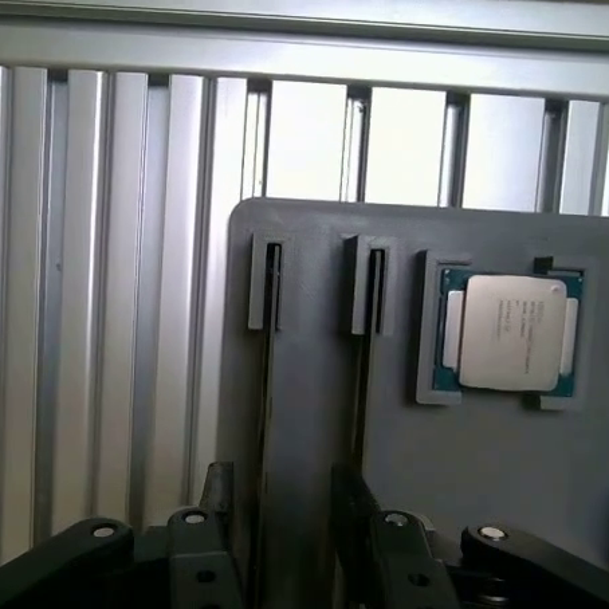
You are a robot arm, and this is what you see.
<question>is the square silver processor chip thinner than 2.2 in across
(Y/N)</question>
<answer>Y.</answer>
